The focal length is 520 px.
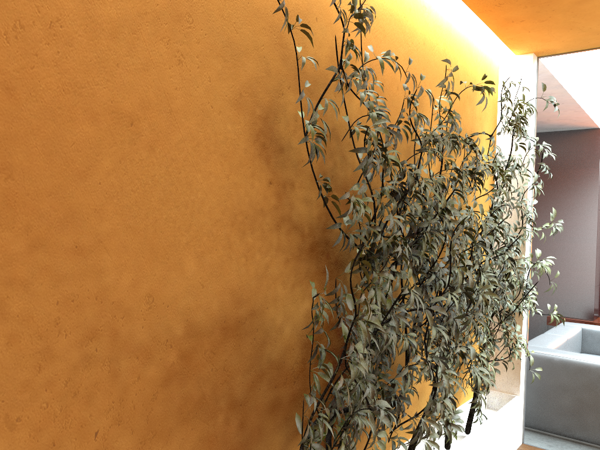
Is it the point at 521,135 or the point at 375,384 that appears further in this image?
the point at 521,135

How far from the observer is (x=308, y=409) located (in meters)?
2.22

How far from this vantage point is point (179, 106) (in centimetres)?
163

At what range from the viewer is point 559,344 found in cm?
473

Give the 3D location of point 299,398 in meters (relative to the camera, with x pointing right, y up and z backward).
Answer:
(0.00, -0.73, -2.17)

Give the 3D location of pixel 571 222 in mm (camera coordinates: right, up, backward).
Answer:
(3458, 26, -6616)

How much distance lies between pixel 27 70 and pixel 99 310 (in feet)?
2.12

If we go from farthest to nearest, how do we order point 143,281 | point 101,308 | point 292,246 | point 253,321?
1. point 292,246
2. point 253,321
3. point 143,281
4. point 101,308

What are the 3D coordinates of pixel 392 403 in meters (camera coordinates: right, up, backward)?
(0.42, -0.81, -2.36)

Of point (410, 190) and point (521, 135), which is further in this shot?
point (521, 135)

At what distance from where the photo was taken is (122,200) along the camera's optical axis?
1.48 meters

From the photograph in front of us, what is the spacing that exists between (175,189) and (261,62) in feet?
2.04

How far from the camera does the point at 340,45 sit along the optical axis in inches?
91.7

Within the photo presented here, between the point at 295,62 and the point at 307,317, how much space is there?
105 cm

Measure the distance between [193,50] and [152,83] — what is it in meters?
0.21

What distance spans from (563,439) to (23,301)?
14.0 ft

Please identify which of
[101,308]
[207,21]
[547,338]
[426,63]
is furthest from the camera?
[547,338]

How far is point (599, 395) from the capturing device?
398 cm

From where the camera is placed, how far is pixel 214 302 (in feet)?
5.81

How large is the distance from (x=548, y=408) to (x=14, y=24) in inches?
176

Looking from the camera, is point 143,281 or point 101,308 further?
point 143,281

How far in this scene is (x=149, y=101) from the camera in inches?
60.8

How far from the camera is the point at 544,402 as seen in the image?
13.8ft
